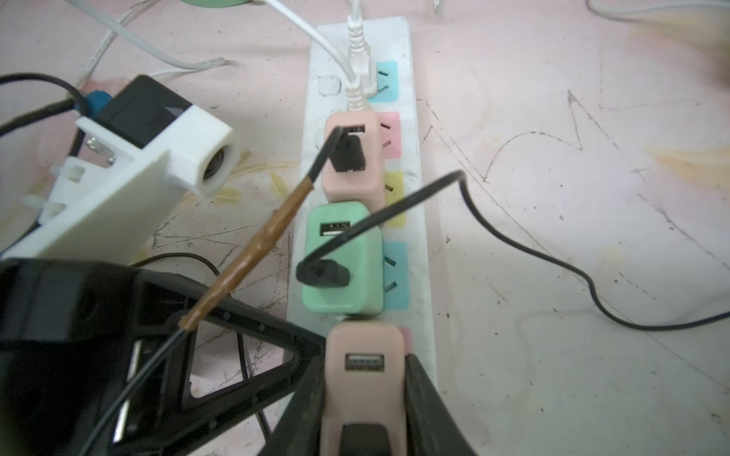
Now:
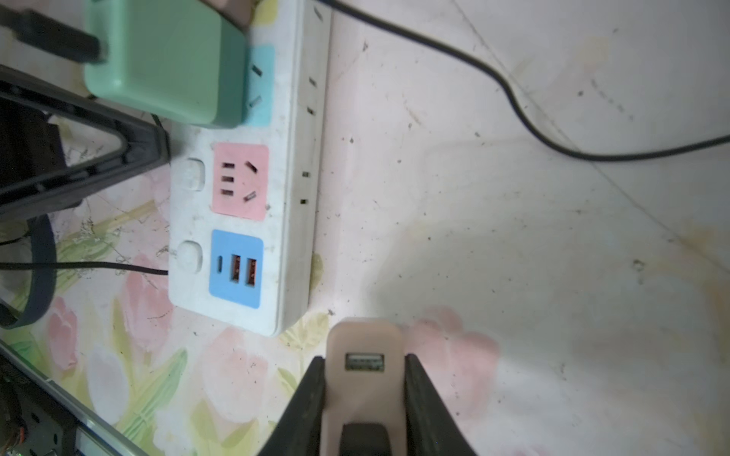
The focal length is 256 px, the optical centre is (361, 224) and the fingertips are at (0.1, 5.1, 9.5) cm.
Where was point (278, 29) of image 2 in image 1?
[408, 231]
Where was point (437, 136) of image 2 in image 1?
[523, 311]
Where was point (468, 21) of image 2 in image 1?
[523, 229]
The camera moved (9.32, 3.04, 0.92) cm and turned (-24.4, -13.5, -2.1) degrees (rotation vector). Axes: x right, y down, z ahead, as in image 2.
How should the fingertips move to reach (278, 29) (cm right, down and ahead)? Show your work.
Same point in image 1: (408, 231)
Lens distortion: small
Without the rotation = (408, 231) rotated by (24.4, 13.5, 2.1) degrees = (485, 115)
Parallax in x = 485 − 278 = 207 px
Pixels from centre = 485 − 361 = 124 px
Depth = (focal length × move right − pixels from centre × move ahead) ÷ parallax = (256 × 9.32 − 124 × 0.92) ÷ 207 = (2385.92 − 114.08) ÷ 207 = 2271.84 ÷ 207 = 11.0 cm
Right of the camera ≈ -3.6 cm
Down from the camera ≈ -7.8 cm
Offset = (right, down, depth) − fingertips = (-3.6, -7.8, 11.0) − (0.1, 5.1, 9.5) = (-3.7, -12.9, 1.5) cm
If I closed now, would that point be between the fingertips? no
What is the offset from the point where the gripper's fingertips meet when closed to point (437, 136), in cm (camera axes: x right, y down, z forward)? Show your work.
Same point in image 1: (523, 311)
Lens distortion: small
Without the rotation = (523, 311) rotated by (24.4, 13.5, 2.1) degrees = (608, 212)
Parallax in x = 608 − 437 = 171 px
Pixels from centre = 608 − 361 = 247 px
Depth = (focal length × move right − pixels from centre × move ahead) ÷ parallax = (256 × 9.32 − 247 × 0.92) ÷ 171 = (2385.92 − 227.24) ÷ 171 = 2158.68 ÷ 171 = 12.6 cm
Right of the camera ≈ 3.8 cm
Down from the camera ≈ -4.1 cm
Offset = (right, down, depth) − fingertips = (3.8, -4.1, 12.6) − (0.1, 5.1, 9.5) = (3.7, -9.2, 3.1) cm
If I closed now, would that point be between the fingertips? no
